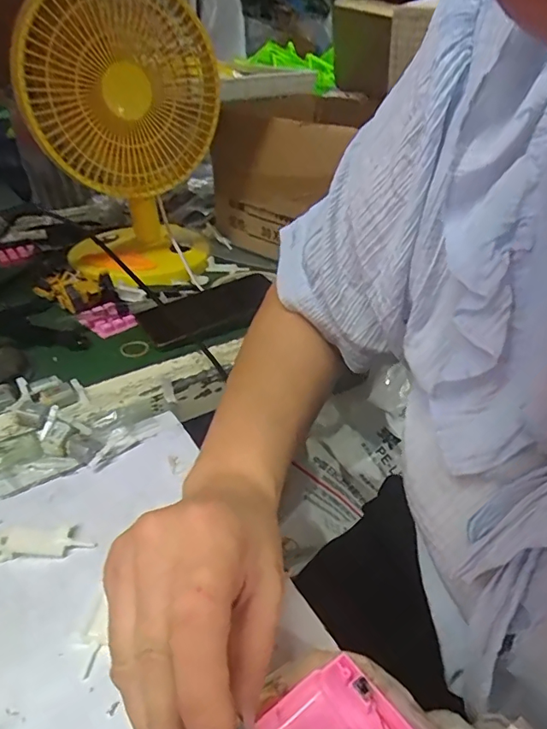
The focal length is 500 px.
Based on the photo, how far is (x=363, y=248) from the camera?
0.974ft

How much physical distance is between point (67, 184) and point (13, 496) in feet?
5.32

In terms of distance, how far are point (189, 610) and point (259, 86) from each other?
53.62 inches

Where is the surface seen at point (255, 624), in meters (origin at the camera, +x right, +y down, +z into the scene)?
(-0.008, 0.110, 0.206)

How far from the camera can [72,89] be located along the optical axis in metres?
0.55

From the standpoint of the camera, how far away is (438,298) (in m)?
0.26

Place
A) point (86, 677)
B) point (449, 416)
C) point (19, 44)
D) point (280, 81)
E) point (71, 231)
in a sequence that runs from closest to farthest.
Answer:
point (449, 416), point (86, 677), point (19, 44), point (71, 231), point (280, 81)

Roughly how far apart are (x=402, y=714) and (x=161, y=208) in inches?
27.44

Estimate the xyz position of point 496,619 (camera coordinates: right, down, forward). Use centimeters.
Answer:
(10.6, 12.2, 23.3)

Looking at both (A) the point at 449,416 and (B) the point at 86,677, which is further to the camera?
(B) the point at 86,677

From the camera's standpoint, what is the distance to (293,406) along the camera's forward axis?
346 mm

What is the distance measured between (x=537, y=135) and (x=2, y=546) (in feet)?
1.24

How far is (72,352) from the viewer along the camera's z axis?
1.795 ft

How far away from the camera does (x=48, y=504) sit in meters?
0.37

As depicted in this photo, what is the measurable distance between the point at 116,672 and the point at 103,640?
117 millimetres

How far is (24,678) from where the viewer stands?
0.27m

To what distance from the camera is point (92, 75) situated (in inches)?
22.40

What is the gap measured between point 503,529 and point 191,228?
2.362ft

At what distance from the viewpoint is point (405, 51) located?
4.029 ft

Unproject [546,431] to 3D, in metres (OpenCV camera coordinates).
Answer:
(0.119, 0.029, 0.216)

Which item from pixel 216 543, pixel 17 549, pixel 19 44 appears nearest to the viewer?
pixel 216 543

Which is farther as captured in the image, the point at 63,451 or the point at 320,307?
the point at 63,451

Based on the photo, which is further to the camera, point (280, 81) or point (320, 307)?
point (280, 81)
